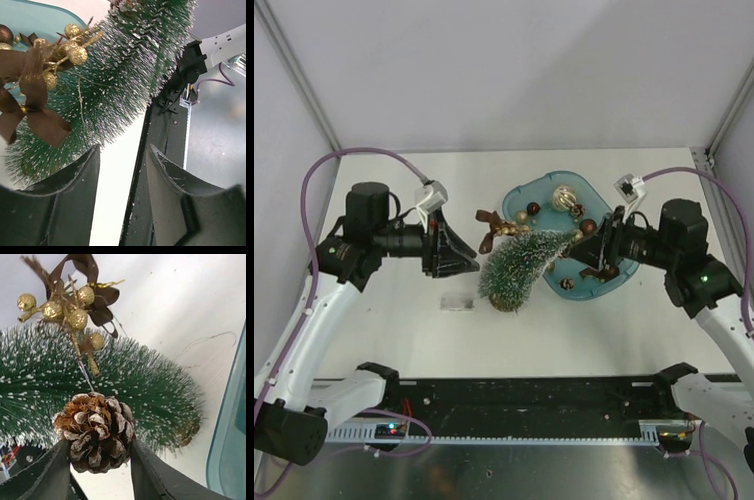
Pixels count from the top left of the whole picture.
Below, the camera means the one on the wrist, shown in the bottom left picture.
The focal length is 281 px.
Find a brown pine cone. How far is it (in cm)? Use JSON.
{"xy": [94, 432], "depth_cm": 14.2}
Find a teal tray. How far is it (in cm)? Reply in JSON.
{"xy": [241, 403], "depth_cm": 33.6}
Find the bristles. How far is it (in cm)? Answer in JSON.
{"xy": [13, 390], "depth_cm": 18.8}
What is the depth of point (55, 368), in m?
0.205
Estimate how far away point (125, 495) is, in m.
0.447
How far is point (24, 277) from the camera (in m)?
0.740
